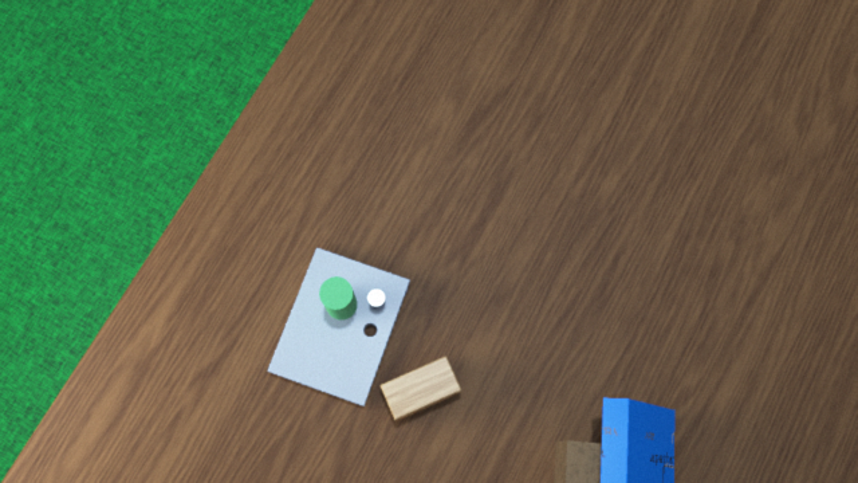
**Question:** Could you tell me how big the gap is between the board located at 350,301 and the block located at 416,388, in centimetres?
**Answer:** Approximately 0.8 cm.

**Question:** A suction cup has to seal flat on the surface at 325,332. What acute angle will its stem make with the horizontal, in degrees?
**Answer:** Approximately 90 deg.

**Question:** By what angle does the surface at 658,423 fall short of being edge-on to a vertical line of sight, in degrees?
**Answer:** Approximately 40 deg.

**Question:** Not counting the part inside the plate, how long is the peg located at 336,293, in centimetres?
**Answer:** Approximately 5.4 cm.

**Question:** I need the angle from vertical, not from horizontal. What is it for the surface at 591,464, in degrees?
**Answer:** Approximately 90 deg.

